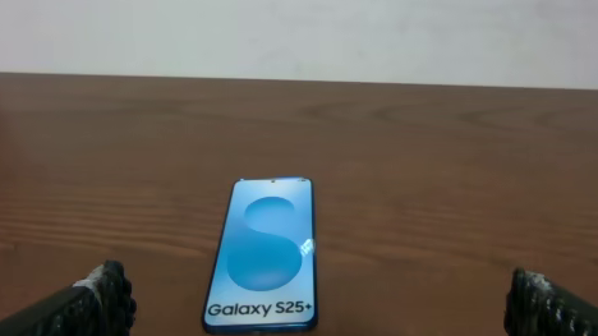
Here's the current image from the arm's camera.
true width of the phone (millimetres) ... 74
the phone camera distance (millimetres) ... 281
